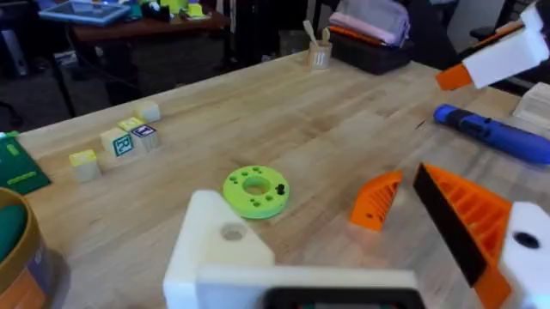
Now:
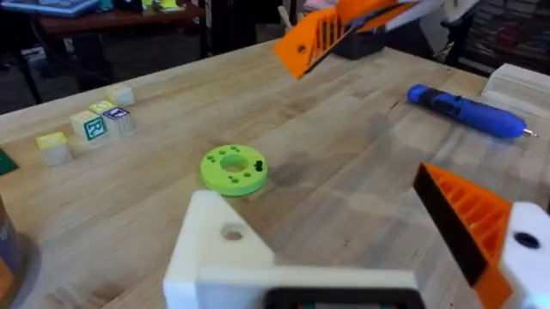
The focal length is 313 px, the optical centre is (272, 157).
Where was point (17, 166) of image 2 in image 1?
[50, 181]
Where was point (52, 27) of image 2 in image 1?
[85, 36]
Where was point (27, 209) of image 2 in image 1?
[59, 226]
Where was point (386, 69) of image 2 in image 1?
[412, 85]
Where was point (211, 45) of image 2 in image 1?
[234, 49]
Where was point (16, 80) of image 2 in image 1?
[49, 83]
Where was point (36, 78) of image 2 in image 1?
[67, 81]
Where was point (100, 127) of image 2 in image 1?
[128, 144]
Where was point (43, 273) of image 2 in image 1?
[72, 292]
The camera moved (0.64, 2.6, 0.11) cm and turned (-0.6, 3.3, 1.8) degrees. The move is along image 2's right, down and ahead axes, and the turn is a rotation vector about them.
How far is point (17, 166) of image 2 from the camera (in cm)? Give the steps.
Same point in image 1: (50, 181)
Lens distortion: small
Corrected for the turn = (50, 181) rotated by (0.6, -3.3, -1.8) degrees = (23, 186)
Disparity in y = 186 - 166 = 20 px
Pixels from centre = 186 - 157 = 29 px
Depth = (focal length * move down - pixels from centre * move ahead) / disparity = (313 * 2.6 - 29 * 0.11) / 20 = (813.8 - 3.19) / 20 = 810.61 / 20 = 40.5 cm
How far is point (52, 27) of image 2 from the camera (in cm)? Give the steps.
Same point in image 1: (85, 36)
Lens distortion: small
Corrected for the turn = (85, 36) rotated by (0.6, -3.3, -1.8) degrees = (55, 34)
Disparity in y = 34 - 27 = 7 px, too small to triangulate
Depth: about 115.7 cm
